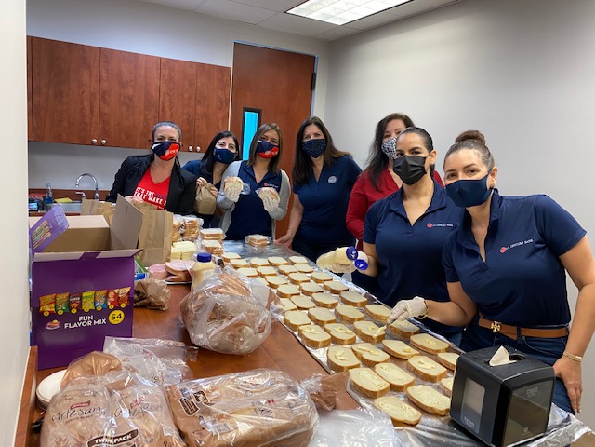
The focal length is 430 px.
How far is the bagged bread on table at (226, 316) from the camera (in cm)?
126.4
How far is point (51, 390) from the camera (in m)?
0.93
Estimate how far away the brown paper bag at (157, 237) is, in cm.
192.2
